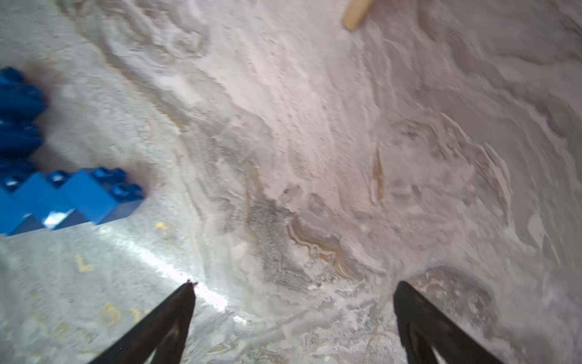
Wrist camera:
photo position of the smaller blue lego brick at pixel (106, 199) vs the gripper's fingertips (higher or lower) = higher
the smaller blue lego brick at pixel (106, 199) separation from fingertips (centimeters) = 13.4
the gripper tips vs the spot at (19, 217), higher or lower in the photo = lower
